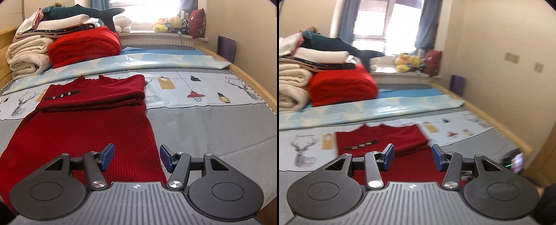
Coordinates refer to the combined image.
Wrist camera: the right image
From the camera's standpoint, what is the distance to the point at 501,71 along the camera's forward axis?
1099 millimetres

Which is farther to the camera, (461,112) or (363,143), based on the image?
(461,112)

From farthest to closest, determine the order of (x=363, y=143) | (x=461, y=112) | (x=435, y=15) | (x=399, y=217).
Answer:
(x=435, y=15) → (x=461, y=112) → (x=363, y=143) → (x=399, y=217)

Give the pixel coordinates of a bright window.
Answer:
(389, 29)

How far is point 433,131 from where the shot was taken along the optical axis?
0.791 meters

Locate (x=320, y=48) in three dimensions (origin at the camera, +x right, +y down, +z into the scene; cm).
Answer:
(-79.7, -57.7, 76.2)

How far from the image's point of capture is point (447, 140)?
2.376 feet

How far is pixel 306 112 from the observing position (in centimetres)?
71.0

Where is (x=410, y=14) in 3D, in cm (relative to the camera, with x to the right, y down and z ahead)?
(-7.2, -188.7, 184.4)

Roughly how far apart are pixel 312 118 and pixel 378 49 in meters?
1.795

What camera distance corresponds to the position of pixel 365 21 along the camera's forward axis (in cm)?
166.2

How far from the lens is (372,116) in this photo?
0.818 m

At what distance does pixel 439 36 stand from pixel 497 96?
46.59 inches

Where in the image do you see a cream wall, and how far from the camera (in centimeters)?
(495, 60), 114.0 centimeters

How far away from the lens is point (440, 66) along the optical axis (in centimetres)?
170.0

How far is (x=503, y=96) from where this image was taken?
1.118 m

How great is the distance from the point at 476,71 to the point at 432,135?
1.162 m

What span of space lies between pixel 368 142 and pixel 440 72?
1513mm

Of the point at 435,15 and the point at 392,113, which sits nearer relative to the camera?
the point at 392,113
